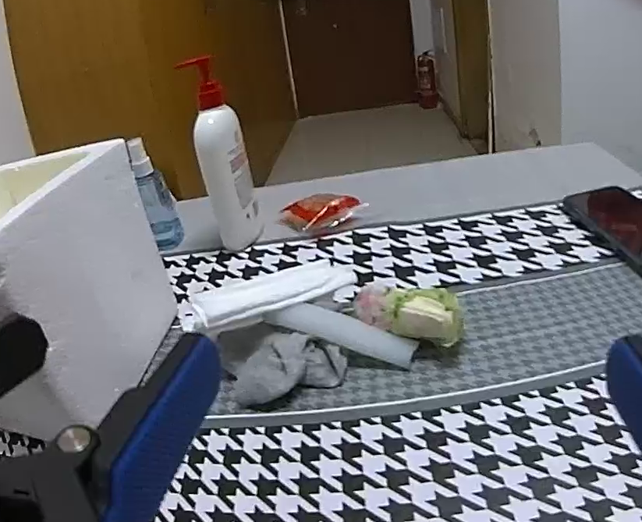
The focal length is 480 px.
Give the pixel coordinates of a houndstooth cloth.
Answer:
(411, 464)

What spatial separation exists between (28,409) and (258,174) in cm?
243.8

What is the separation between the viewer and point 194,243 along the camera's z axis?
541mm

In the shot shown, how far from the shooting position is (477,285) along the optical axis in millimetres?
375

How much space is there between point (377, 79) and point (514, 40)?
231.7 centimetres

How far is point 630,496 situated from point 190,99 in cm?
185.5

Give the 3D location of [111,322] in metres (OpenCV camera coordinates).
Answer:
(-0.152, 0.047, 0.320)

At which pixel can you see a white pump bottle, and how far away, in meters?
[225,169], 0.462 meters

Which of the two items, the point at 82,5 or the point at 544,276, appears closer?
the point at 544,276

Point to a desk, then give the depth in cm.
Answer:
(568, 169), 52.4 cm

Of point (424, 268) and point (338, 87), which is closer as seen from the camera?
point (424, 268)

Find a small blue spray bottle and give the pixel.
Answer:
(154, 201)

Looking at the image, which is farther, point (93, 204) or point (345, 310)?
point (345, 310)

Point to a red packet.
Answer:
[324,211]

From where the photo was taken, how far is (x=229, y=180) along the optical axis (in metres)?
0.47

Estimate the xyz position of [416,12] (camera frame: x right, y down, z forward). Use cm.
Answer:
(72.1, -199.1, 342.5)

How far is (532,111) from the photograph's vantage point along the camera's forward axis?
151.2cm

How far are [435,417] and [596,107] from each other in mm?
1339

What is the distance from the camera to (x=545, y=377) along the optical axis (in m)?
0.27

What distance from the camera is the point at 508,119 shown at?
1845mm

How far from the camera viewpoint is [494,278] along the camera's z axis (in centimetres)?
37.6

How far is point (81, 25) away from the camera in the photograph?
1.33 metres
